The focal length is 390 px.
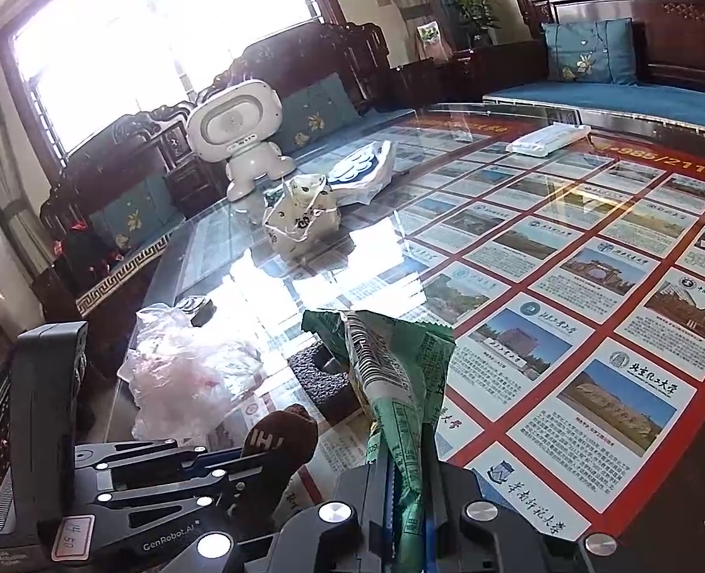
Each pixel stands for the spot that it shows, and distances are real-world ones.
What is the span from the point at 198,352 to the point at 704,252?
41.8cm

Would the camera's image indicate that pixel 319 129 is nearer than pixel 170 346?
No

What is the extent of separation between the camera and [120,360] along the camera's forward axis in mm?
1644

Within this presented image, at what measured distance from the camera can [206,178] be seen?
154.2cm

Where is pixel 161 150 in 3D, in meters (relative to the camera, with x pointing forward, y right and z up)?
(1.911, -1.088, 0.792)

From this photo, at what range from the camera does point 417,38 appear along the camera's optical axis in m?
1.949

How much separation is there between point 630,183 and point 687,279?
19.9cm

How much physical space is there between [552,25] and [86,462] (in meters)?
2.135

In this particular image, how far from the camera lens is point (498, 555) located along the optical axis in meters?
0.054

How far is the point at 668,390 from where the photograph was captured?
0.159 meters

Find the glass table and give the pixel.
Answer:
(687, 245)

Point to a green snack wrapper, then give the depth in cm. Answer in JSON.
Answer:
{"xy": [402, 372], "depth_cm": 11.3}

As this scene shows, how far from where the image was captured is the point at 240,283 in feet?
1.694

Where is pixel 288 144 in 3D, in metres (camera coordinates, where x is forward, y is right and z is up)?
(1.952, -0.349, 0.760)

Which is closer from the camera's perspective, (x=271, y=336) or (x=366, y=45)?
(x=271, y=336)

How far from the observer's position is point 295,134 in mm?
1948

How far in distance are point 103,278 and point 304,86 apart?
1.436 meters

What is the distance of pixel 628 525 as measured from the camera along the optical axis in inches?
4.60
